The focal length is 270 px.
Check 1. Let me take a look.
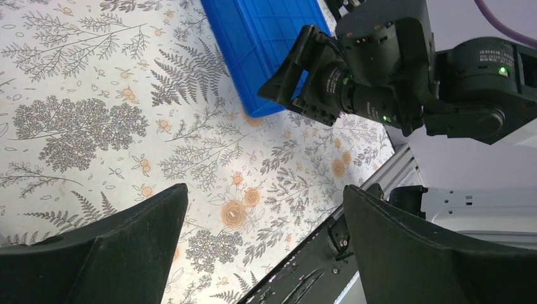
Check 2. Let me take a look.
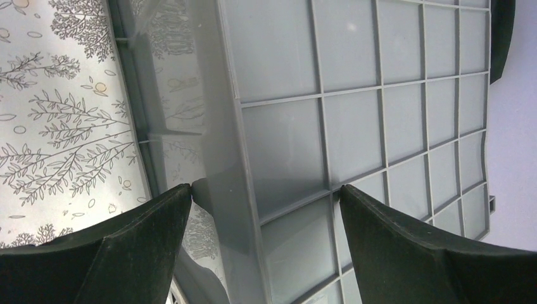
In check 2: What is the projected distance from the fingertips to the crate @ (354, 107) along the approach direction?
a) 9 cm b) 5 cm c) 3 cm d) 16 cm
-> c
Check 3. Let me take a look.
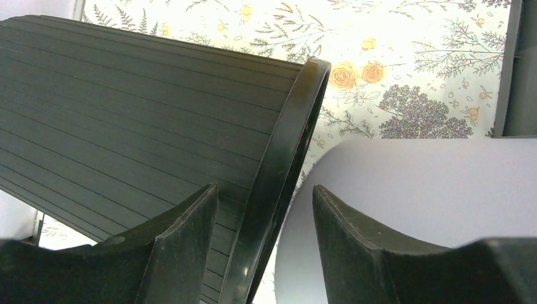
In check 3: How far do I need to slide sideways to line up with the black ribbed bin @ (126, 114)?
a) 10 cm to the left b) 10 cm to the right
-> a
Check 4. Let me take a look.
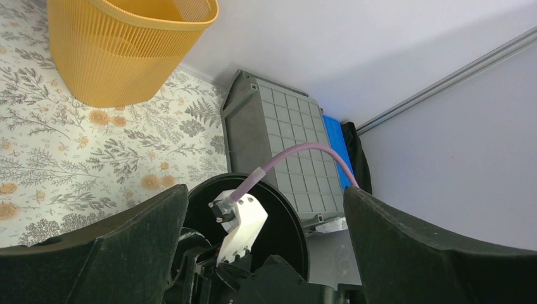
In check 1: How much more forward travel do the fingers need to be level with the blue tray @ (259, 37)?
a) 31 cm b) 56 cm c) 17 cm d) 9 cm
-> a
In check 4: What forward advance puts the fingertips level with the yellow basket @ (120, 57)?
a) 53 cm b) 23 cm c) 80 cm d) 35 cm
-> d
